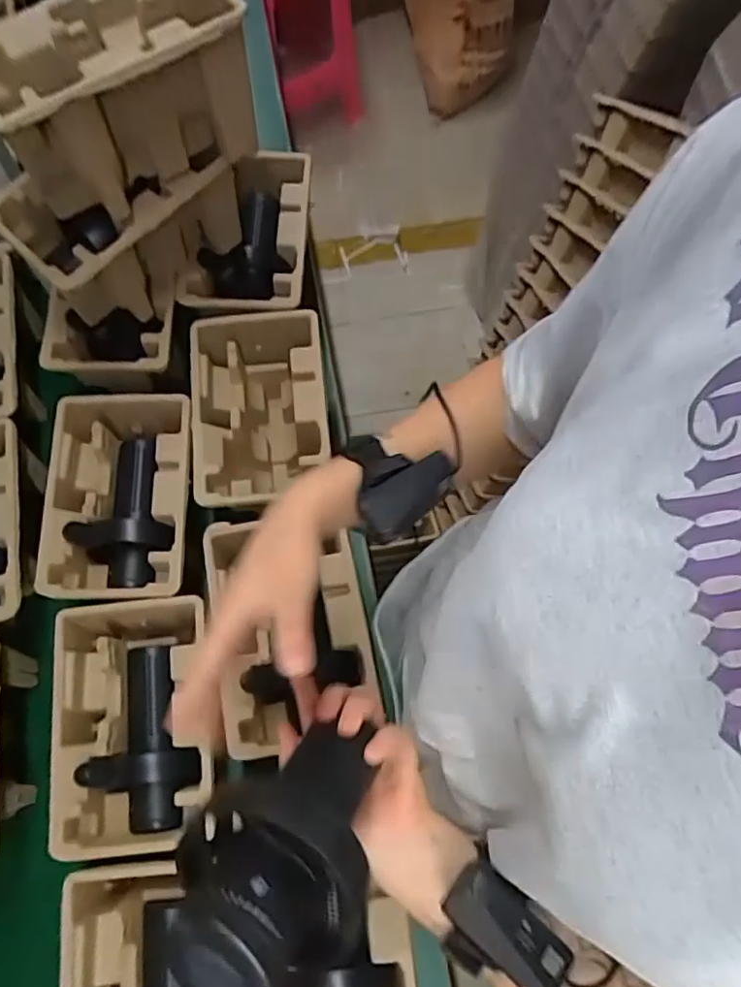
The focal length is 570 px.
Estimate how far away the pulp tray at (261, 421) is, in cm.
66.4
